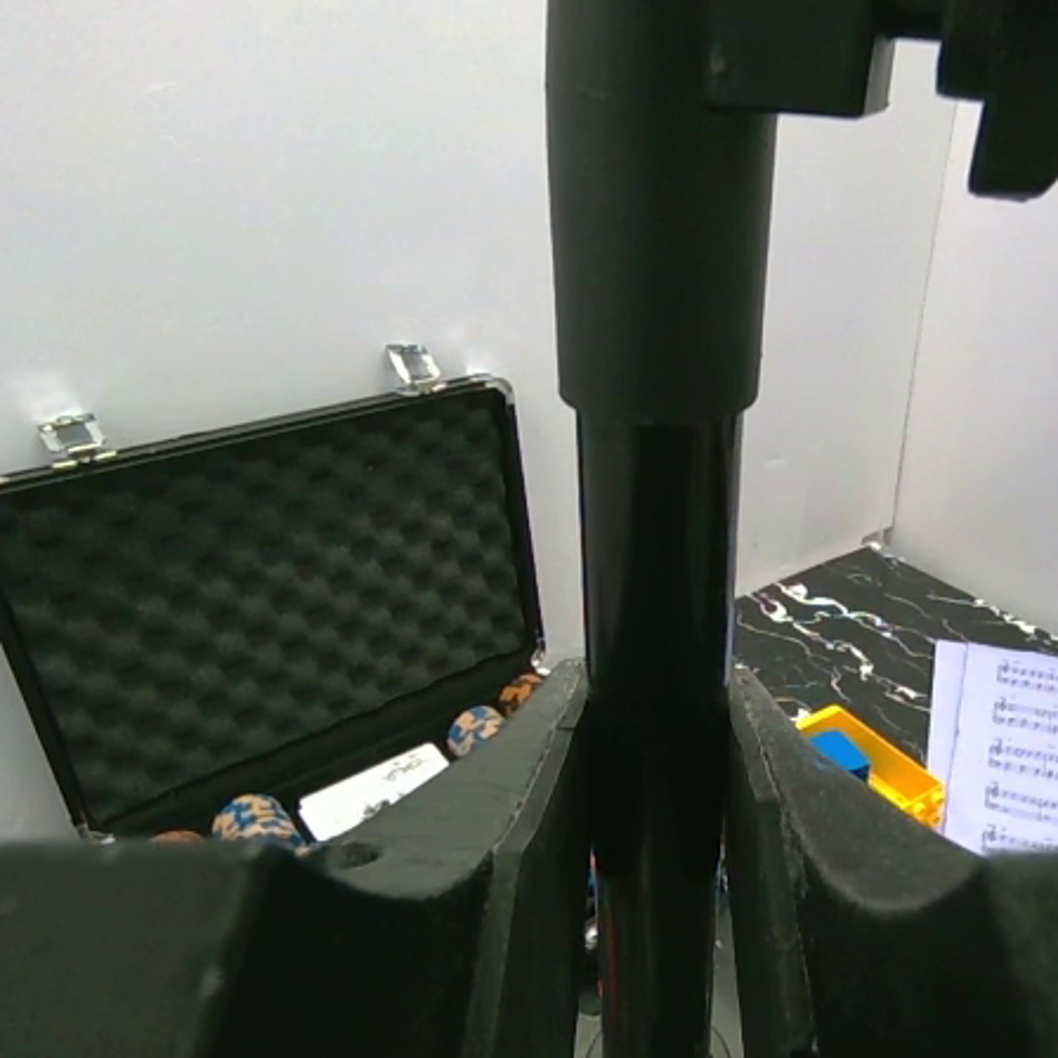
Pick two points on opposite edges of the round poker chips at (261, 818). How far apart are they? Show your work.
Real size ~ 4.3 cm
Edges: (217, 814), (294, 822)
Apparent size = sqrt((294 - 217)**2 + (822 - 814)**2) = 77 px
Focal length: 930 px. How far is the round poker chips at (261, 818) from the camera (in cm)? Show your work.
Distance = focal length * real size / apparent size = 930 * 4.3 / 77 = 51.9 cm
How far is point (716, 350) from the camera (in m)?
0.09
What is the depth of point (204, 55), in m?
0.44
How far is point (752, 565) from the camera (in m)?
0.83
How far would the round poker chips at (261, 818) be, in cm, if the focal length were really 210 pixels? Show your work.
Distance = focal length * real size / apparent size = 210 * 4.3 / 77 = 11.7 cm
